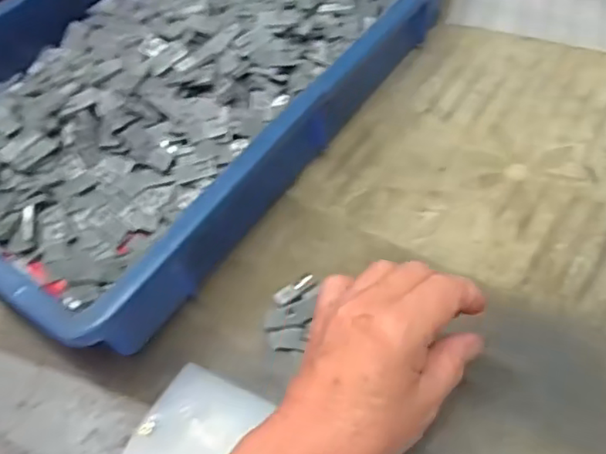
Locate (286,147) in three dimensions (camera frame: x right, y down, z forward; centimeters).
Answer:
(-0.9, -5.7, 42.5)

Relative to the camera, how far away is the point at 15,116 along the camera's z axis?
19.05 inches

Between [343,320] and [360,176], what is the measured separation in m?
0.22

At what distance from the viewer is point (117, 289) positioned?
36.3 centimetres

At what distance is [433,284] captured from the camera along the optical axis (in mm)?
283

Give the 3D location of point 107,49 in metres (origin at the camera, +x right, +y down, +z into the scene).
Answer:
(-0.150, -0.142, 0.489)

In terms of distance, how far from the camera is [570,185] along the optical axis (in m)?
0.44

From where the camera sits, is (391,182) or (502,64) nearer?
(391,182)

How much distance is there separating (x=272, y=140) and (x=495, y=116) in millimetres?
206

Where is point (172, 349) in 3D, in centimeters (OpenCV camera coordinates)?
(-8.3, 8.0, 42.4)

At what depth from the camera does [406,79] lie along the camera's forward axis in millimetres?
531

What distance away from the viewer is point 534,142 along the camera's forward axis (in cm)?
46.6

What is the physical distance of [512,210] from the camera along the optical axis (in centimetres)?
43.5

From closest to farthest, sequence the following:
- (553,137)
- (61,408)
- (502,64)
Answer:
(61,408) → (553,137) → (502,64)

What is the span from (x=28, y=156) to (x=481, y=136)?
0.35 metres

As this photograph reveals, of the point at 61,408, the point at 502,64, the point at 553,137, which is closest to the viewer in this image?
the point at 61,408

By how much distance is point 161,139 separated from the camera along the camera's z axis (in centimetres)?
46.5

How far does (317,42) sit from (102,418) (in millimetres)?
318

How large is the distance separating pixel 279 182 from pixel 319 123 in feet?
0.17

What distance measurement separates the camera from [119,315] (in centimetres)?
36.0

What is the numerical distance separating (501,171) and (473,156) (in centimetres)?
2.6

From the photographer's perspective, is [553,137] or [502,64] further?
[502,64]
